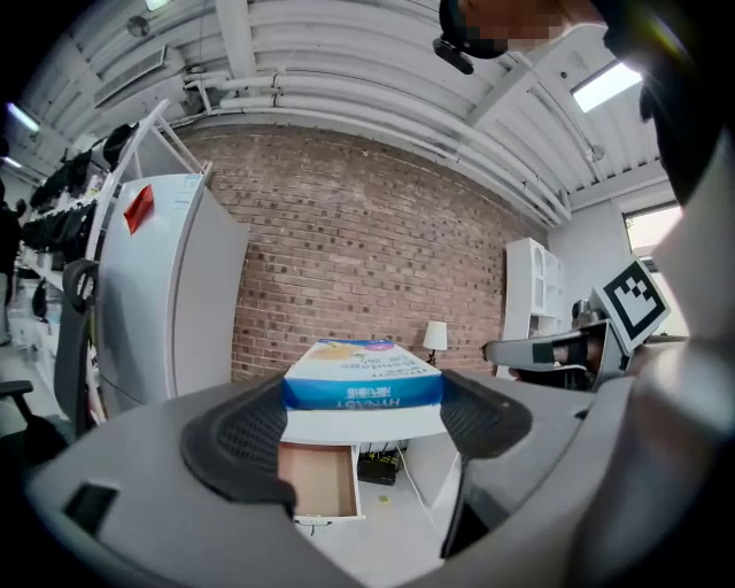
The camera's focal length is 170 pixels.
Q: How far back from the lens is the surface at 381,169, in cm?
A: 117.4 centimetres or so.
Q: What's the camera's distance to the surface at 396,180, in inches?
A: Depth: 47.2 inches.
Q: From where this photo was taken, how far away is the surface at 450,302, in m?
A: Maybe 1.268 metres.
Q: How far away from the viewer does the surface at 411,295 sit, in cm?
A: It's about 118.8 centimetres away.
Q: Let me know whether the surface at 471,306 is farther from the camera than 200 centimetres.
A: no
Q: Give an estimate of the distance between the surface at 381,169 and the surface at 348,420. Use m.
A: Roughly 1.569 metres in a straight line.
